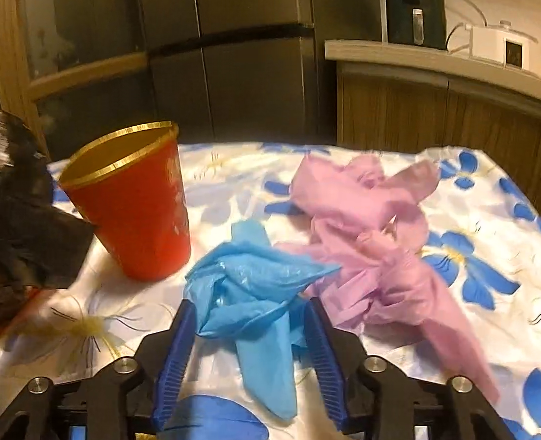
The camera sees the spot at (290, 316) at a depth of 12.9 centimeters.
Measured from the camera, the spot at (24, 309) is 14.8 centimeters away.
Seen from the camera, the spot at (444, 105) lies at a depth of 64.4 centimeters.
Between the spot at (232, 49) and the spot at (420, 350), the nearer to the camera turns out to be the spot at (420, 350).
